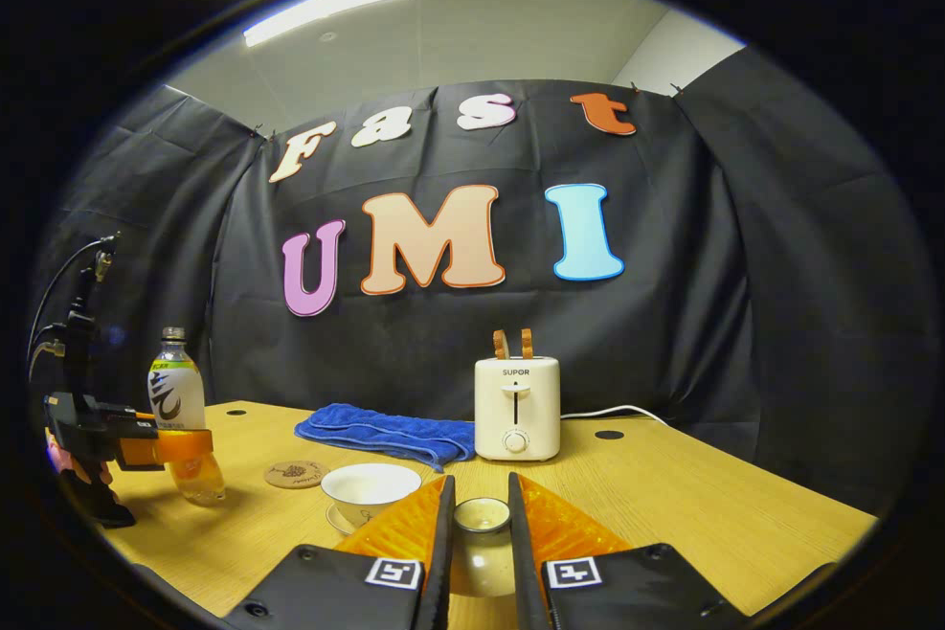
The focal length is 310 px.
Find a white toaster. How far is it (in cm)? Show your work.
Pixel: (516, 382)
Opposite edges: (475, 408), (559, 408)
Apparent span = 559 − 475 = 84 px
Physical span ≈ 12.8 cm
Depth = focal length × physical span ÷ apparent span = 310 × 12.8 ÷ 84 = 47.2 cm
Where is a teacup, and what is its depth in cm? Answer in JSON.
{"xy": [371, 484], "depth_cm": 25.7}
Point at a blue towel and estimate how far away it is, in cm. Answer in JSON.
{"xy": [435, 441], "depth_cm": 47.2}
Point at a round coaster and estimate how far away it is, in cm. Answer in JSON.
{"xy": [295, 473], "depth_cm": 33.6}
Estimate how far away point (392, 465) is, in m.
0.29
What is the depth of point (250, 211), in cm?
87.2
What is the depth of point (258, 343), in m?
0.87
